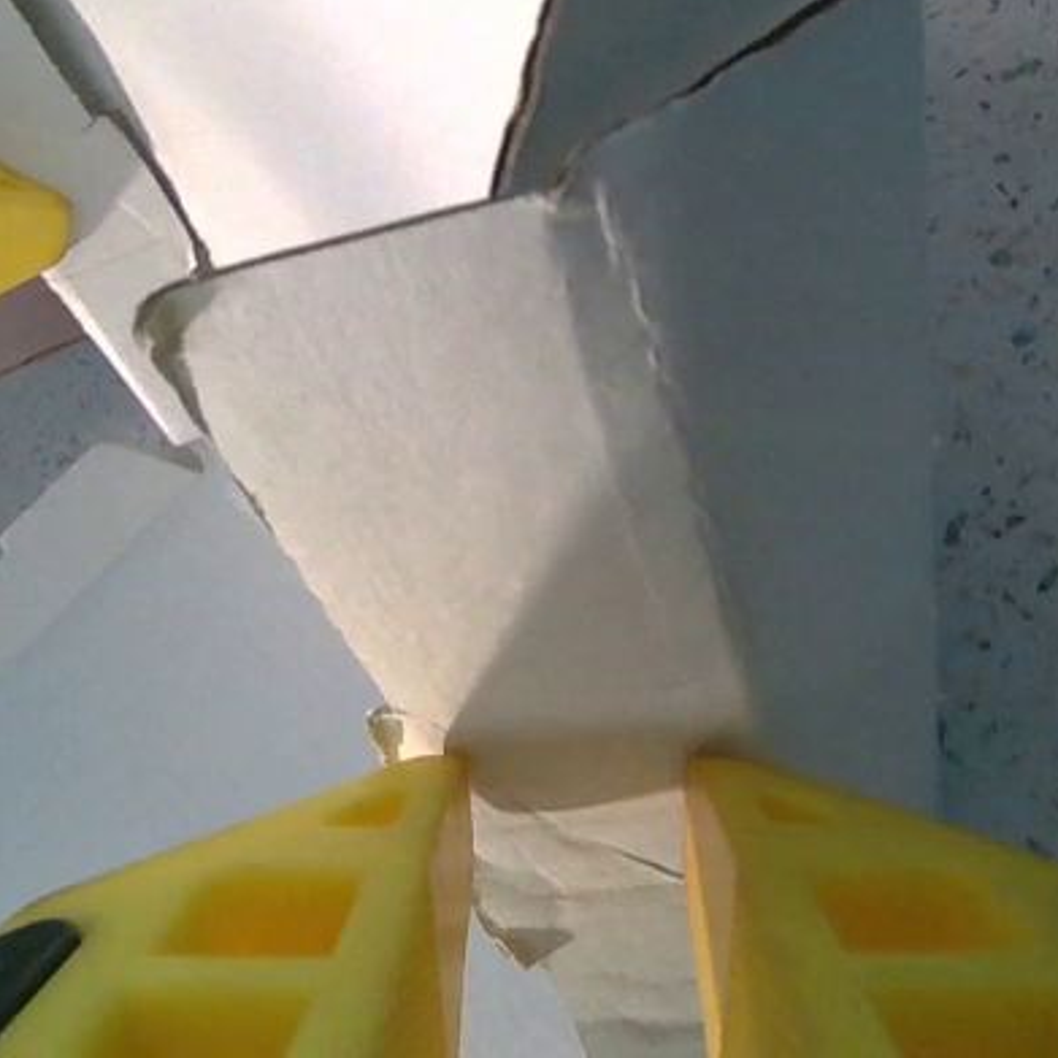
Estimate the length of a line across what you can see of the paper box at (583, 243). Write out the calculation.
Actual span ~ 5.6 cm
Edge pixels: (233, 469), (918, 27)
Span in pixels = sqrt((918 - 233)**2 + (469 - 27)**2) = 815 px
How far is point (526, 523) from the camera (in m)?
0.073
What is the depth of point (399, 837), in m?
0.074
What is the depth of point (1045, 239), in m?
0.185
